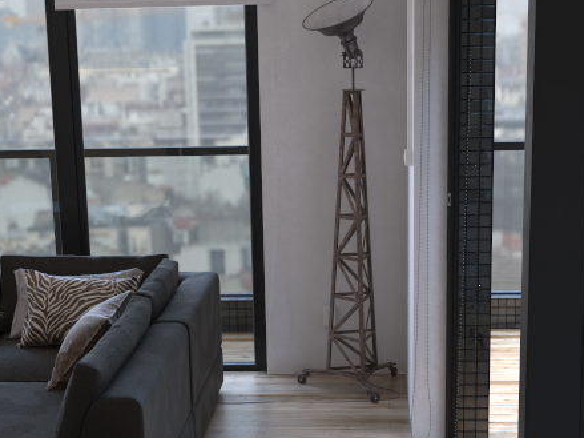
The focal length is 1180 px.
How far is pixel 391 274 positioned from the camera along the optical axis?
5.74m

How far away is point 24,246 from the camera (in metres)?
5.92

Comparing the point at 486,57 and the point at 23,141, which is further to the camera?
the point at 23,141

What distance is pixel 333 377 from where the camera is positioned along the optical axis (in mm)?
5784

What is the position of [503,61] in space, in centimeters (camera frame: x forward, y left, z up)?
(4209, -743, 548)

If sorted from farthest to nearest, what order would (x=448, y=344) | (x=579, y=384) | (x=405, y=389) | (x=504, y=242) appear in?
(x=504, y=242)
(x=405, y=389)
(x=448, y=344)
(x=579, y=384)

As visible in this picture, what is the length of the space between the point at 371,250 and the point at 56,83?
1.72 meters

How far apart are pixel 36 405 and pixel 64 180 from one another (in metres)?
1.82

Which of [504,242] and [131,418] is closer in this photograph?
[131,418]

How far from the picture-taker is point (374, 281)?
5.75 metres

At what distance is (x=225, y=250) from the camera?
5864 mm

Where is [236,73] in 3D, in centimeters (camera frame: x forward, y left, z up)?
(572, 27, 69)

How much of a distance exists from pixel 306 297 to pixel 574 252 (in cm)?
375

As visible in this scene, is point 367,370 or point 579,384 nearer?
point 579,384

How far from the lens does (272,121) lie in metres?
5.66

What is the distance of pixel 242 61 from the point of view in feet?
18.7

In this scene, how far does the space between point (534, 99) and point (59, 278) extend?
337 cm

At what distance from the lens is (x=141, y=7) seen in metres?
5.60

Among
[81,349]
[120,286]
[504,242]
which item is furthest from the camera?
[504,242]

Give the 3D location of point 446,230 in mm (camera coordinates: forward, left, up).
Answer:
(4694, -612, -49)

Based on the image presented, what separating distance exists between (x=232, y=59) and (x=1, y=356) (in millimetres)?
1823

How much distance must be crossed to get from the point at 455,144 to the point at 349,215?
984 millimetres

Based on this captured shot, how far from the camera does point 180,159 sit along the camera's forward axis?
5803 millimetres
